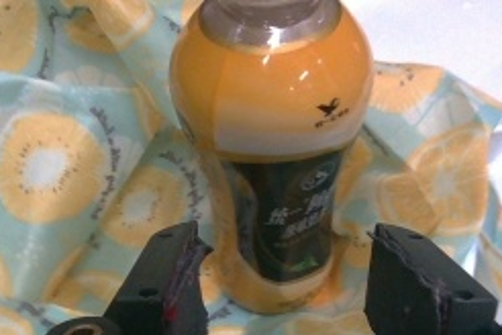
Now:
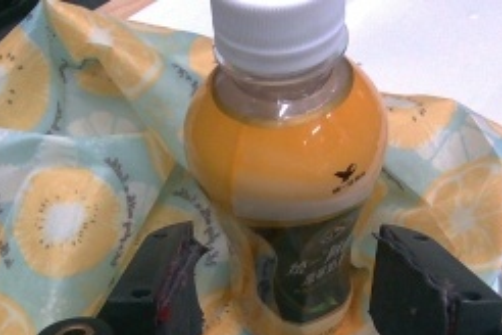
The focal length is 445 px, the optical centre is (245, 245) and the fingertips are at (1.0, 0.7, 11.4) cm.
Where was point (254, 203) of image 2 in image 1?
[235, 135]
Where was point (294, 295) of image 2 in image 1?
[274, 249]
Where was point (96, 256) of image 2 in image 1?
[77, 206]
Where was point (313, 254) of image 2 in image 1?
[294, 201]
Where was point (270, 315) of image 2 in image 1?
[249, 272]
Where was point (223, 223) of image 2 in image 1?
[204, 165]
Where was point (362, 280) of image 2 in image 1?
[344, 249]
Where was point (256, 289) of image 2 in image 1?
[236, 242]
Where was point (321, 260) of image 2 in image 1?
[302, 210]
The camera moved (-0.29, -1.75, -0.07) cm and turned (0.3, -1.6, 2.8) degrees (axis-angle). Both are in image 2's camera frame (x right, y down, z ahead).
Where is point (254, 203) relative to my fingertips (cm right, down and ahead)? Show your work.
Match in image 1: (235, 135)
Lens distortion: small
With the camera's turn undone = (235, 135) rotated by (-0.3, 1.6, -2.8) degrees = (242, 138)
Parallax in y = 138 - 203 = -65 px
Pixels from centre = 138 - 245 = -107 px
Depth = (focal length * move down - pixels from centre * move ahead) / parallax = (445 * (-1.75) - (-107) * (-0.07)) / (-65) = (-778.75 - 7.49) / (-65) = -786.24 / (-65) = 12.1 cm
Right of the camera = (x - centre x) * depth / focal length = (254 - 245) * 12.1 / 445 = 0.2 cm
Down from the camera = (y - centre y) * depth / focal length = (203 - 245) * 12.1 / 445 = -1.1 cm
Offset = (right, down, depth) - fingertips = (0.2, -1.1, 12.1) - (1.0, 0.7, 11.4) = (-0.8, -1.8, 0.7) cm
Between the fingers? maybe
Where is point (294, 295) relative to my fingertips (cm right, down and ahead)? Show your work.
Match in image 1: (274, 249)
Lens distortion: small
With the camera's turn undone = (274, 249) rotated by (-0.3, 1.6, -2.8) degrees = (287, 250)
Parallax in y = 250 - 295 = -45 px
Pixels from centre = 250 - 245 = 5 px
Depth = (focal length * move down - pixels from centre * move ahead) / parallax = (445 * (-1.75) - 5 * (-0.07)) / (-45) = (-778.75 - (-0.35)) / (-45) = -778.4 / (-45) = 17.3 cm
Right of the camera = (x - centre x) * depth / focal length = (294 - 245) * 17.3 / 445 = 1.9 cm
Down from the camera = (y - centre y) * depth / focal length = (295 - 245) * 17.3 / 445 = 1.9 cm
Offset = (right, down, depth) - fingertips = (1.9, 1.9, 17.3) - (1.0, 0.7, 11.4) = (0.9, 1.2, 5.9) cm
Between the fingers? no
